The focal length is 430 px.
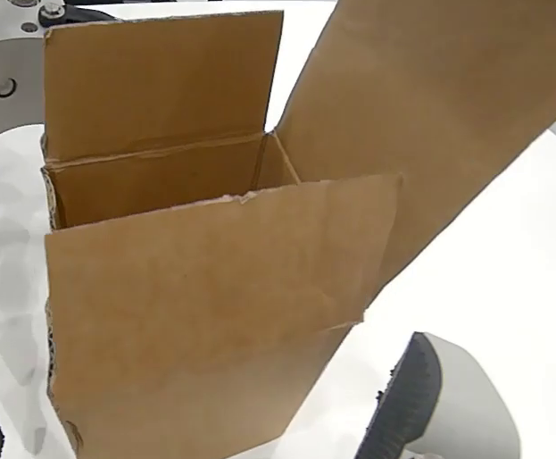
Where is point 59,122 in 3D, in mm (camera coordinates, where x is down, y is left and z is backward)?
(-29, 60, -116)

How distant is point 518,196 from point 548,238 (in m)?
0.042

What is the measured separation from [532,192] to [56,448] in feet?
1.152

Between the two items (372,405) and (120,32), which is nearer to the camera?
(120,32)

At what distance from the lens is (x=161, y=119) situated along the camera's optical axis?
0.417 ft

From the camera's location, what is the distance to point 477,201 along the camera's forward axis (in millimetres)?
323

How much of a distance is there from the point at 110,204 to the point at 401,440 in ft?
0.350

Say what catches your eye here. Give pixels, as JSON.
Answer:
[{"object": "carton", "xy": [217, 279]}]

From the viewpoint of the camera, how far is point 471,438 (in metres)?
0.083

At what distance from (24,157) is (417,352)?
265 millimetres

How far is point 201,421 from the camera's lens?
122 millimetres

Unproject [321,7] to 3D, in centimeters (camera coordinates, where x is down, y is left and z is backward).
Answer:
(-23.3, -4.1, -51.6)

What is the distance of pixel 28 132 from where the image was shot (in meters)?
0.283

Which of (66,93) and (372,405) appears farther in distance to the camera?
(372,405)

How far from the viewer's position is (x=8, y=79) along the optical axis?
162mm

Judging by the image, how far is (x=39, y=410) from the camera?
0.155 meters

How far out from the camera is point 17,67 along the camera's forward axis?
0.528ft
